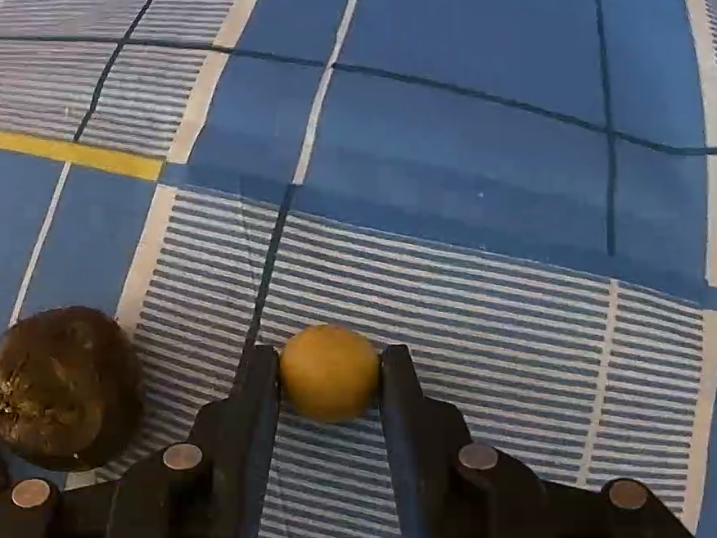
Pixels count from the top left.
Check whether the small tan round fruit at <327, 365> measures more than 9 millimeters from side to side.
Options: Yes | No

Yes

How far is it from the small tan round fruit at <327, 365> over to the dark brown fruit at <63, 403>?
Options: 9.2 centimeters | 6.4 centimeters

6.4 centimeters

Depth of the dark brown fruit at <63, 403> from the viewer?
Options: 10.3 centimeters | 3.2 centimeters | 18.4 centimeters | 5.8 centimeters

10.3 centimeters

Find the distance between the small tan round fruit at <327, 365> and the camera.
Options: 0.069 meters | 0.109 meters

0.109 meters

